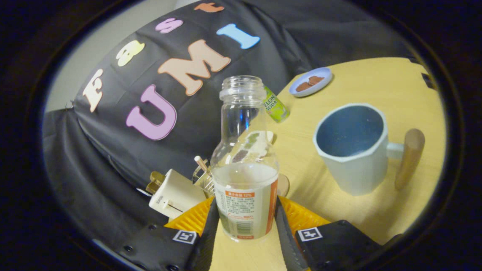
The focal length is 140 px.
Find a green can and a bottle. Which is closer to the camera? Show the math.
Green can: pixel (277, 110), depth ≈ 39.6 cm
Bottle: pixel (245, 171), depth ≈ 9.8 cm
Compare the depths: 9.8 < 39.6
Closer: bottle
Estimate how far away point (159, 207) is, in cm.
27.2
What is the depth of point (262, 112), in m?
0.107
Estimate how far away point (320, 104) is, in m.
0.367
